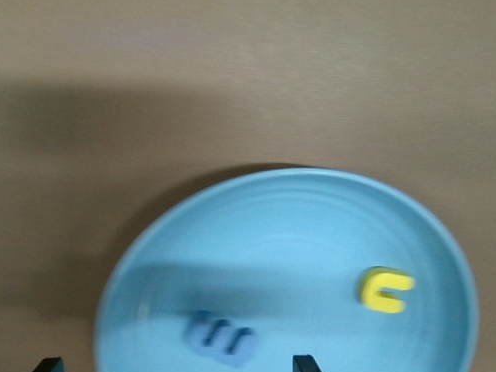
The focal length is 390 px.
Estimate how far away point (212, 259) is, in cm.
20.5
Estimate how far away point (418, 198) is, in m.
0.202
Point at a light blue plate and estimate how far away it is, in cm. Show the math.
Position in the image: (266, 254)
Opposite edges: (95, 348), (471, 277)
Apparent span = √((471 - 95)² + (348 - 277)²) = 383 px
Real span ≈ 19.0 cm
Depth = focal length × real span / apparent span = 390 × 19.0 / 383 = 19.3 cm
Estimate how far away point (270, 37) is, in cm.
17.7
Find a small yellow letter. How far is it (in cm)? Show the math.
Position in the image: (377, 279)
Opposite edges: (381, 310), (391, 269)
Apparent span = √((391 - 381)² + (310 - 269)²) = 42 px
Real span ≈ 2.3 cm
Depth = focal length × real span / apparent span = 390 × 2.3 / 42 = 21.4 cm
